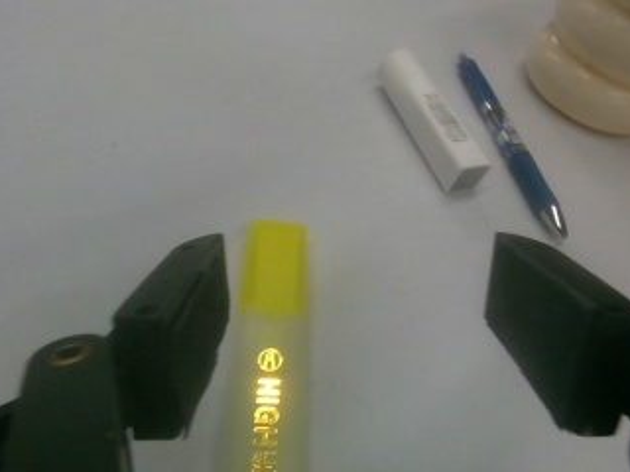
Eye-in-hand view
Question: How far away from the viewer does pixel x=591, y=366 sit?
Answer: ~6.9 centimeters

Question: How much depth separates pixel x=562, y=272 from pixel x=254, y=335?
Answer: ~6.5 centimeters

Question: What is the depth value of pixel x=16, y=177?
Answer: ~17.3 centimeters

